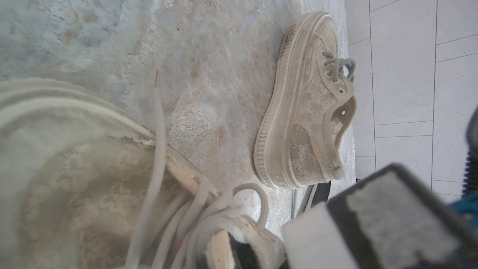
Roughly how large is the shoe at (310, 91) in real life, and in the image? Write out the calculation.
Physical span ≈ 22.2 cm
Endpoints: (293, 188), (325, 13)
Span in the image = √((325 - 293)² + (188 - 13)²) = 178 px
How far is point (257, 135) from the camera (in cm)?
22.0
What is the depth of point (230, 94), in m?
0.19
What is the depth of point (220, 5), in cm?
18.4
